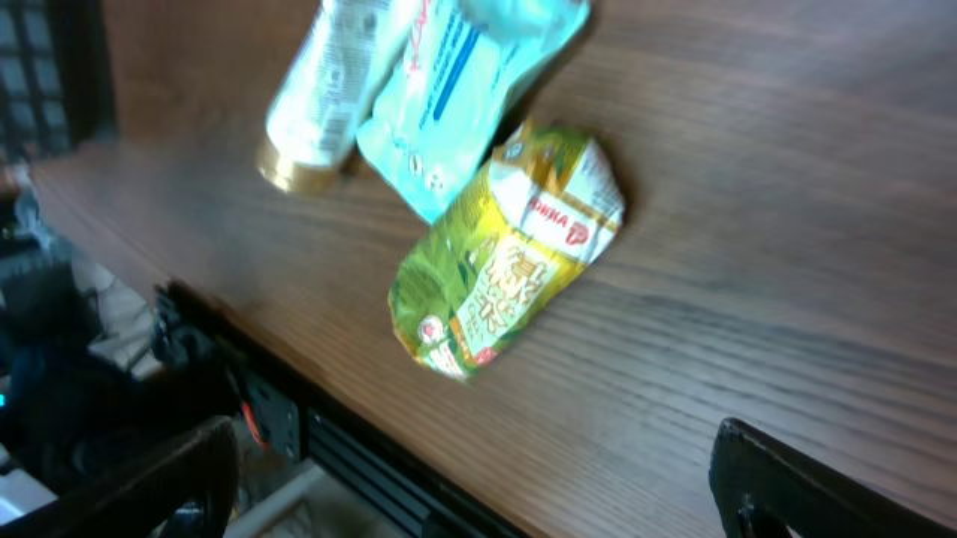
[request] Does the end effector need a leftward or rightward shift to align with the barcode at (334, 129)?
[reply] left
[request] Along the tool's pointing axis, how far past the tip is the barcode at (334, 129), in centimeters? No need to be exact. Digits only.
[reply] 19
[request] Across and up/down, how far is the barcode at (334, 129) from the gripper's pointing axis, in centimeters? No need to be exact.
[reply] left: 8, up: 3
